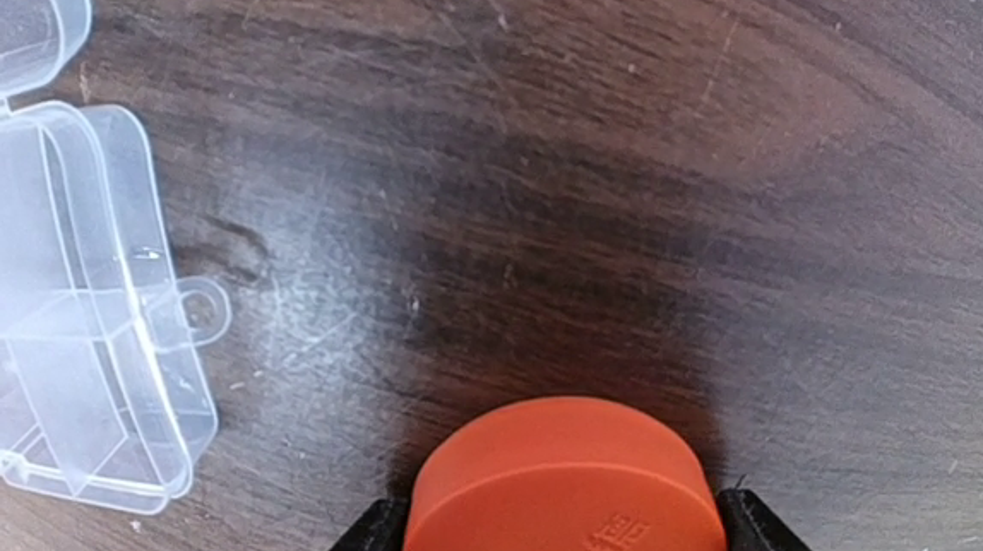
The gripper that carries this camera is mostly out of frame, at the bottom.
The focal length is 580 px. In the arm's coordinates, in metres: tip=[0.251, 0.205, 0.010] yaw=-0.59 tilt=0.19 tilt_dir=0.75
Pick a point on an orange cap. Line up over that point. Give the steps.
Orange cap: pixel (565, 515)
Spot straight below the gripper: (566, 527)
Gap right in the image ~ 0.000 m
Gap up in the image ~ 0.016 m
Image right, in the arm's axes = (cos(yaw), sin(yaw)) = (cos(-0.59), sin(-0.59)) = (0.831, -0.556)
Image up, in the arm's axes = (-sin(yaw), cos(yaw)) = (0.556, 0.831)
Move = gap right * image right + gap up * image up = 0.000 * (0.831, -0.556) + 0.016 * (0.556, 0.831) = (0.009, 0.013) m
New position = tip + move = (0.251, 0.205) + (0.009, 0.013) = (0.260, 0.218) m
Length of the move = sqrt(0.009**2 + 0.013**2) = 0.016 m
Lined up before the move (within 0.02 m)? 0.016 < 0.02, so yes
